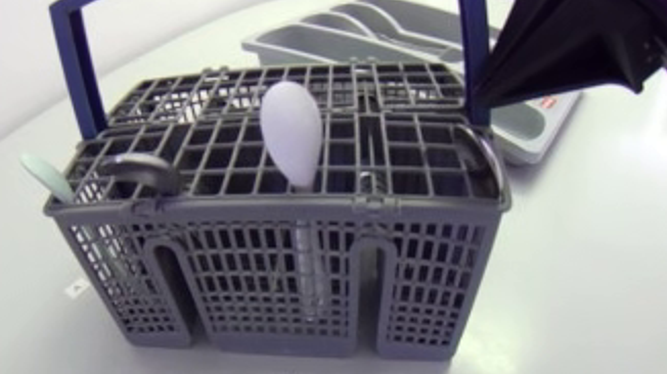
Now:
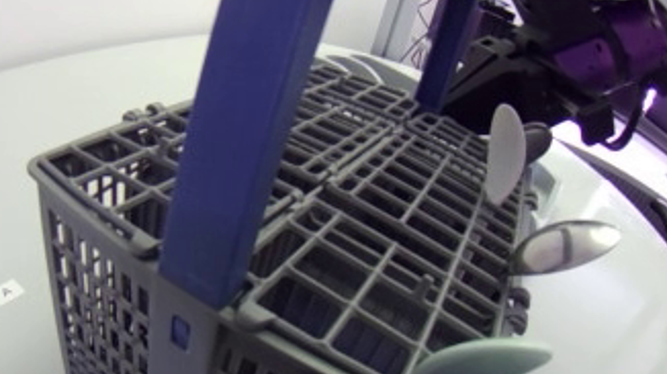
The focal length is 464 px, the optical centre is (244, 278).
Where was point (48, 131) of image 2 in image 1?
hidden
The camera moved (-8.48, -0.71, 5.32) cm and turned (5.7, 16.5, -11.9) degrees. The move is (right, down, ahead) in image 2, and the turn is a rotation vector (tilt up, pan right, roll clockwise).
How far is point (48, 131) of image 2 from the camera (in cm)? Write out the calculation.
Match in image 1: hidden, so can't triangulate
Depth by eye: about 39.3 cm
